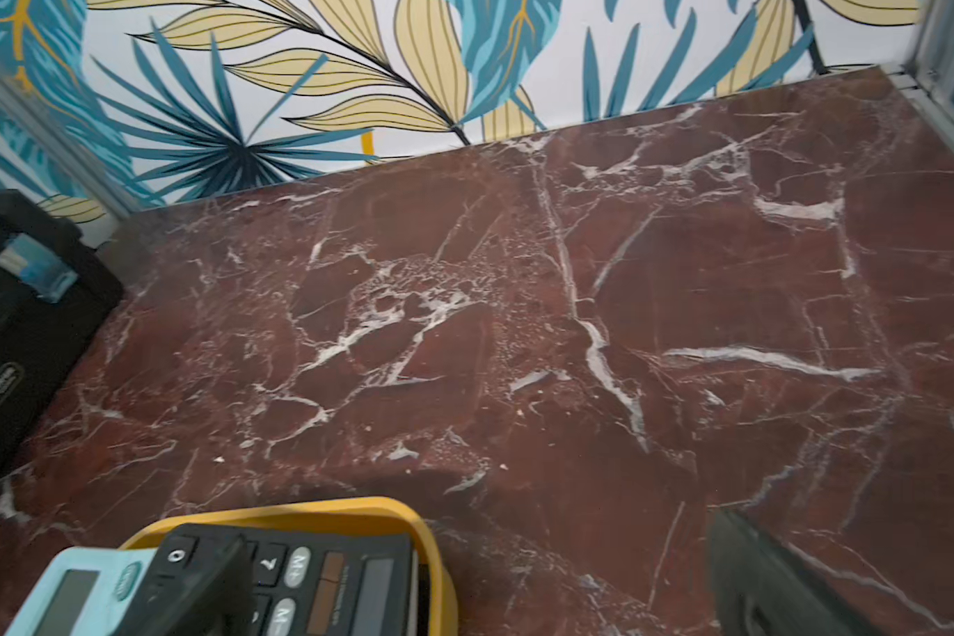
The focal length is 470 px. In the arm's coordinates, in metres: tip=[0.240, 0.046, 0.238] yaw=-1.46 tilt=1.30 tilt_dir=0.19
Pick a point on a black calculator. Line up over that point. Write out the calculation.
Black calculator: pixel (285, 614)
Spot straight below the gripper: below the image
Gap right in the image ≈ -0.138 m
Gap up in the image ≈ 0.024 m
Image right, in the arm's axes = (cos(yaw), sin(yaw)) = (cos(-1.46), sin(-1.46)) = (0.111, -0.994)
Image up, in the arm's axes = (-sin(yaw), cos(yaw)) = (0.994, 0.111)
Move = gap right * image right + gap up * image up = -0.138 * (0.111, -0.994) + 0.024 * (0.994, 0.111) = (0.009, 0.140) m
New position = tip + move = (0.240, 0.046) + (0.009, 0.140) = (0.249, 0.186) m
Distance to move = sqrt(0.009^2 + 0.140^2) = 0.140 m
Lined up before the move (within 0.02 m)? 0.140 >= 0.02, so no
